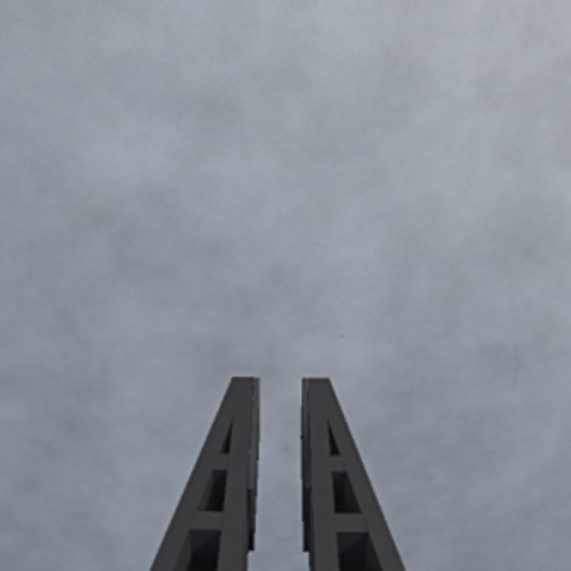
- Looking down from my wrist, is the spot at <70, 553> off to my left?
- yes
- Looking down from my wrist, is the spot at <350, 413> off to my left?
- no
- Vertically, in the gripper's view, how far is the spot at <70, 553> from the jaws' center line?
- 12.1 inches down
- how far ahead of the gripper tips is the spot at <70, 553> along its axis
- about 8.3 inches
- What's the z-distance of the spot at <350, 413> from the camera?
- about 16.6 inches
